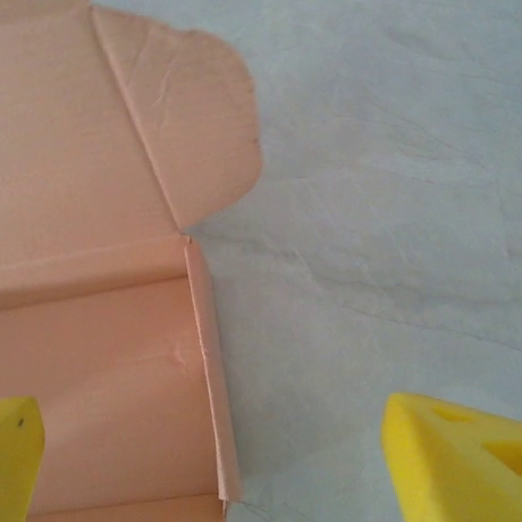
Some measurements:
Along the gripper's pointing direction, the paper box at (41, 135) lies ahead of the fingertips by 0.072 metres.
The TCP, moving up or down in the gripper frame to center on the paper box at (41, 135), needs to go 0.044 metres up.
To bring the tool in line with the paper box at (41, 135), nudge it left.
